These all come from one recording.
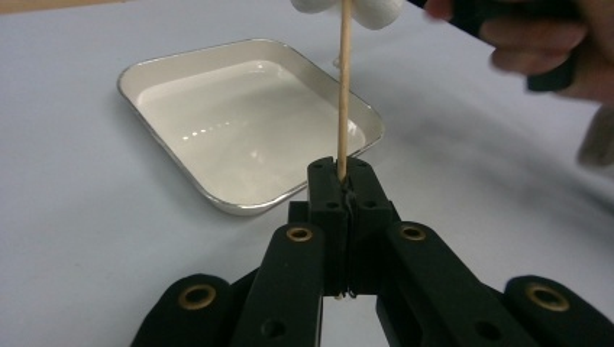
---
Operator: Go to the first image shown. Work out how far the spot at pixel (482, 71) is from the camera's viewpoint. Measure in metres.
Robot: 0.386 m
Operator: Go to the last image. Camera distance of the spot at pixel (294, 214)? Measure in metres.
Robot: 0.086 m
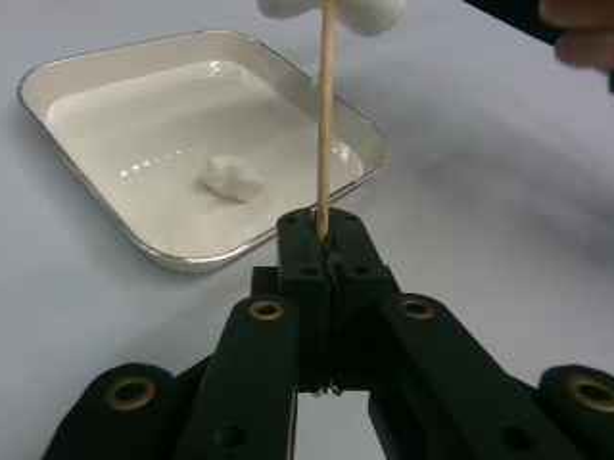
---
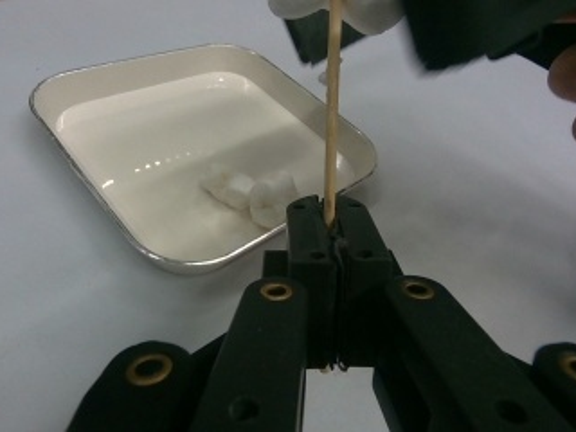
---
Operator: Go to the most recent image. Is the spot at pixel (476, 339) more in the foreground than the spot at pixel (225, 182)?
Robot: yes
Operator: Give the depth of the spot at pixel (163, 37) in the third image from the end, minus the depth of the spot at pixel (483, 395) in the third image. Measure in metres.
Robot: 0.238 m
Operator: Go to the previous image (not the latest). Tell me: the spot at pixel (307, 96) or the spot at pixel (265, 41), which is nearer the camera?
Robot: the spot at pixel (307, 96)
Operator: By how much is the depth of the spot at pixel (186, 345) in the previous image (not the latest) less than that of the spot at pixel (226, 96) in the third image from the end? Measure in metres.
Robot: 0.097 m
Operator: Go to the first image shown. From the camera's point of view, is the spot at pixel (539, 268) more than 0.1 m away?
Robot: yes
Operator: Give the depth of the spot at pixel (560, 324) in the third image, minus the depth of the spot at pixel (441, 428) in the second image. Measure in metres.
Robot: 0.148 m
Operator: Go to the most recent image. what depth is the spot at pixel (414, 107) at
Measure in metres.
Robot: 0.313 m
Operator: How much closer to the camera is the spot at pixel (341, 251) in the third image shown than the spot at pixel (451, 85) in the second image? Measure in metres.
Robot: 0.255 m
